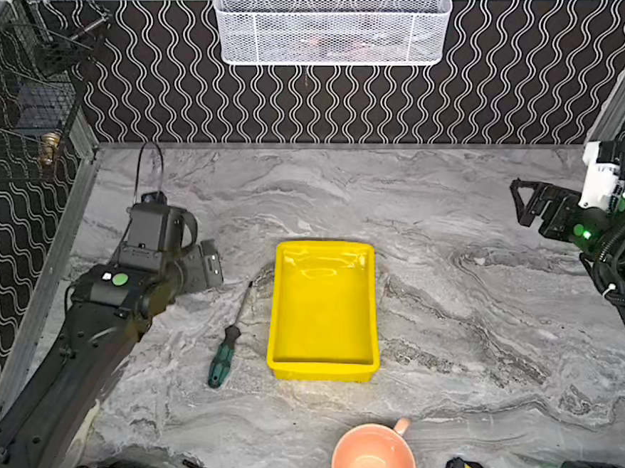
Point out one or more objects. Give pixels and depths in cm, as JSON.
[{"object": "green handled screwdriver", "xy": [222, 361], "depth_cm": 88.4}, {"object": "pink ceramic mug", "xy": [374, 464], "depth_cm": 80.0}, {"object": "yellow plastic bin", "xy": [324, 296], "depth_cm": 98.4}]
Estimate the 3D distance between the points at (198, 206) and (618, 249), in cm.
78.9
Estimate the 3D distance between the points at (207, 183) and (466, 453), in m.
0.722
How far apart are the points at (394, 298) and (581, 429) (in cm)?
36.2
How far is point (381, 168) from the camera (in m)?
1.201
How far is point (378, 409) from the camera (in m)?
0.863
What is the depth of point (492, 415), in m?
0.857
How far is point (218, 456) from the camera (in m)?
0.818
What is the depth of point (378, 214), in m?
1.108
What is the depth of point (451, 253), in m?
1.049
